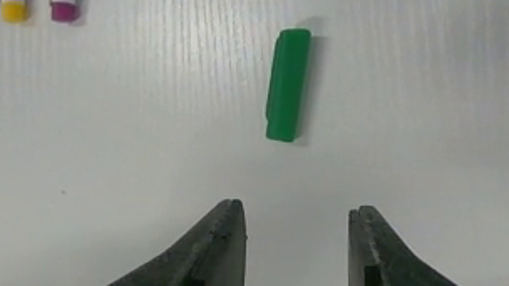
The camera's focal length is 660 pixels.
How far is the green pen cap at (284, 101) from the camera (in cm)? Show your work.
Actual size ~ 4.2 cm
Edges: (279, 141), (295, 28)
Size in the image = sqrt((295 - 279)**2 + (141 - 28)**2) = 114 px
Depth = focal length * actual size / size in the image = 660 * 4.2 / 114 = 24.3 cm
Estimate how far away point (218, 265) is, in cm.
10.7
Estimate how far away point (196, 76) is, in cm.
26.6
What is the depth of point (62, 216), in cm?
29.1
